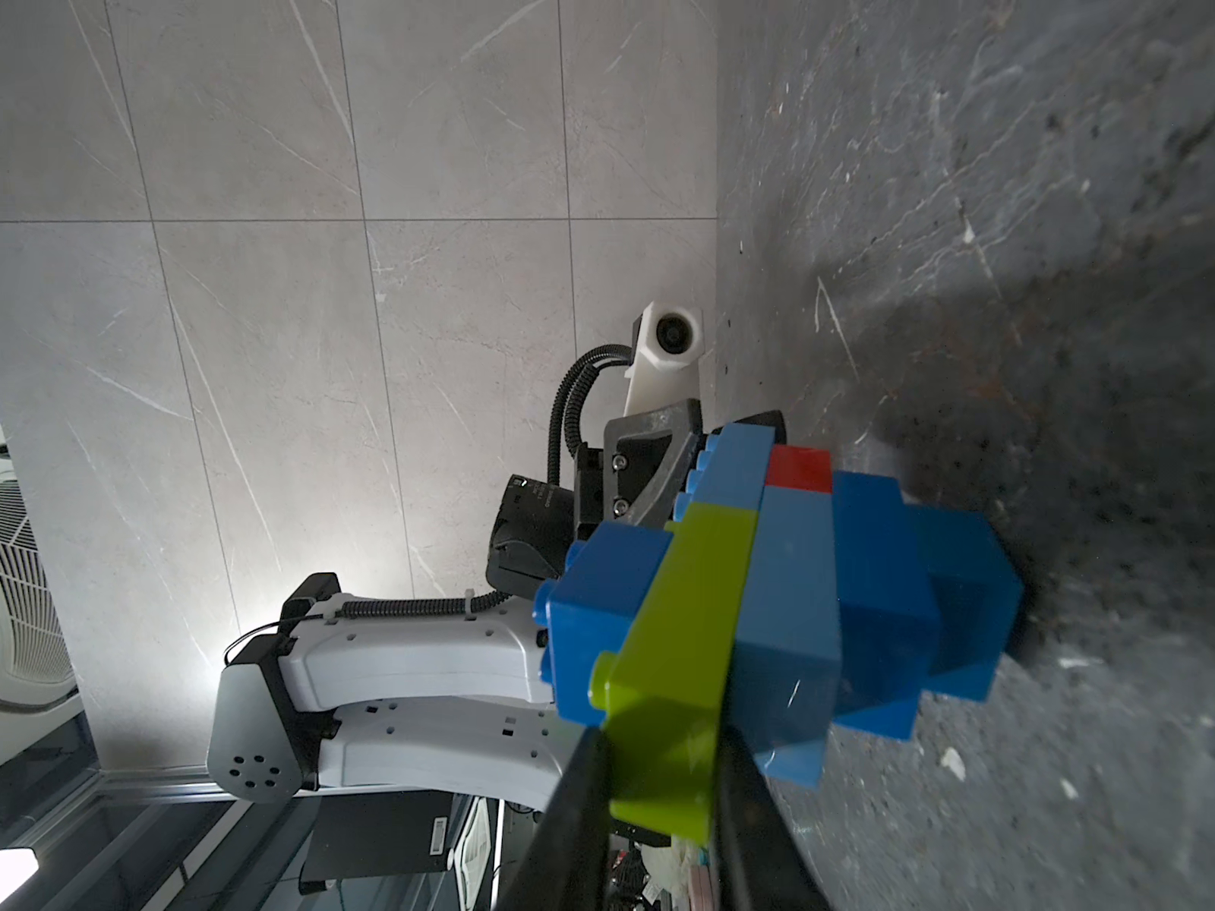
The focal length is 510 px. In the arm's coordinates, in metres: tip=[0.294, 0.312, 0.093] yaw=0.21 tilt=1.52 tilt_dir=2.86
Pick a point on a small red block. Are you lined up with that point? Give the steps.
Small red block: at (799, 468)
Spot straight below the gripper: (1114, 740)
Error right in the image: about -0.039 m
Error up in the image: about 0.049 m
Image right, in the arm's axes = (cos(yaw), sin(yaw)) = (cos(0.21), sin(0.21)) = (0.978, 0.208)
Image up, in the arm's axes = (-sin(yaw), cos(yaw)) = (-0.208, 0.978)
Move = error right * image right + error up * image up = -0.039 * (0.978, 0.208) + 0.049 * (-0.208, 0.978) = (-0.048, 0.040) m
Goal = tip + move = (0.294, 0.312) + (-0.048, 0.040) = (0.246, 0.352) m
Distance to move = sqrt((-0.048)^2 + 0.040^2) = 0.062 m
Lined up (within 0.02 m)? 0.062 >= 0.02, so no
